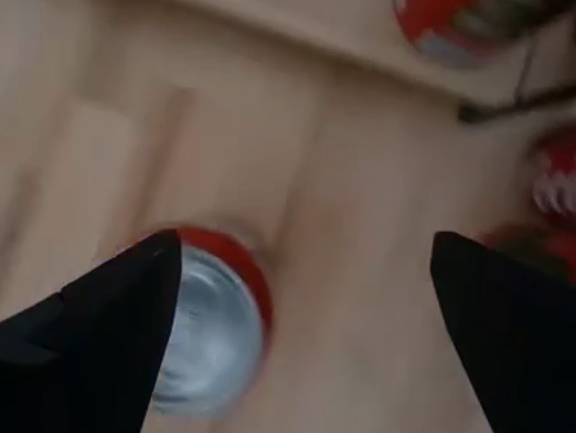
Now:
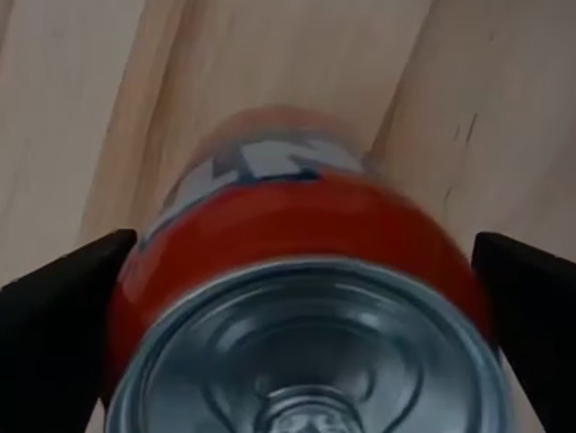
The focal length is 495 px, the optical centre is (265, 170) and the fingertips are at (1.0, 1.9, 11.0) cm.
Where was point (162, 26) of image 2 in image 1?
[139, 173]
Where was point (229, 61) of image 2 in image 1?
[181, 192]
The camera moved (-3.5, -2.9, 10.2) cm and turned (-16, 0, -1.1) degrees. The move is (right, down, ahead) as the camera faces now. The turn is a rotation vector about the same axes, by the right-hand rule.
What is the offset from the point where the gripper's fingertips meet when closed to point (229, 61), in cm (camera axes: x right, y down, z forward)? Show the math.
Same point in image 1: (181, 192)
Lens distortion: small
Without the rotation = (181, 192) rotated by (16, 0, 1.1) degrees = (180, 50)
Shift in x = 180 - 229 = -49 px
Pixels from centre = 180 - 265 = -85 px
Depth = (focal length * move right - pixels from centre * move ahead) / shift = (495 * (-3.5) - (-85) * 10.2) / (-49) = (-1732.5 - (-867)) / (-49) = -865.5 / (-49) = 17.7 cm
Right of the camera = (x - centre x) * depth / focal length = (229 - 265) * 17.7 / 495 = -1.3 cm
Down from the camera = (y - centre y) * depth / focal length = (61 - 170) * 17.7 / 495 = -3.9 cm
Offset = (right, down, depth) - fingertips = (-1.3, -3.9, 17.7) - (1.0, 1.9, 11.0) = (-2.3, -5.8, 6.7) cm
Is that point where the fingertips would close? no
